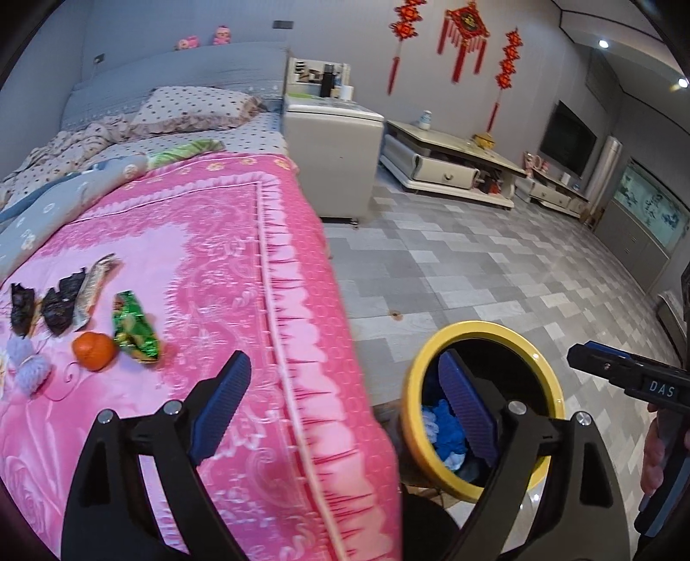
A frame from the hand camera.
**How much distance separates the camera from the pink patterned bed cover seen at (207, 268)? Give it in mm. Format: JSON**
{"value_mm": 306}

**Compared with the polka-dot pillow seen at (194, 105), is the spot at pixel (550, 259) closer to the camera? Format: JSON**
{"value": false}

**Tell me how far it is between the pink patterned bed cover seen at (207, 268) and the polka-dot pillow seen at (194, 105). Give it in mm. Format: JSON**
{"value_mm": 1429}

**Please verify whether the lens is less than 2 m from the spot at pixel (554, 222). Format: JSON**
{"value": false}

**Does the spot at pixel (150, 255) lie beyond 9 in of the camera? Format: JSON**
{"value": true}

